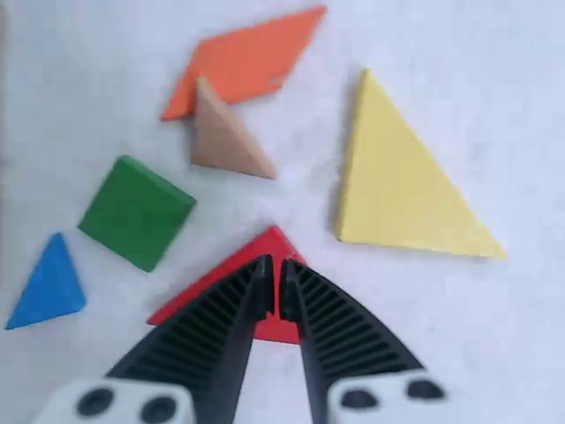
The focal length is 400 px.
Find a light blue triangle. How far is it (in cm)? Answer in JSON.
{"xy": [48, 286], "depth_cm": 16.9}
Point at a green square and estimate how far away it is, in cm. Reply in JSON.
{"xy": [137, 213], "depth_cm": 15.8}
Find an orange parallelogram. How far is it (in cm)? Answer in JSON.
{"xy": [248, 57], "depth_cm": 15.5}
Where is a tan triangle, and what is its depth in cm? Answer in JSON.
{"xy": [225, 136], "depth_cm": 15.5}
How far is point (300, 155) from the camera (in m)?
0.16
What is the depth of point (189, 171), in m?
0.17
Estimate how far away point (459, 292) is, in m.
0.17
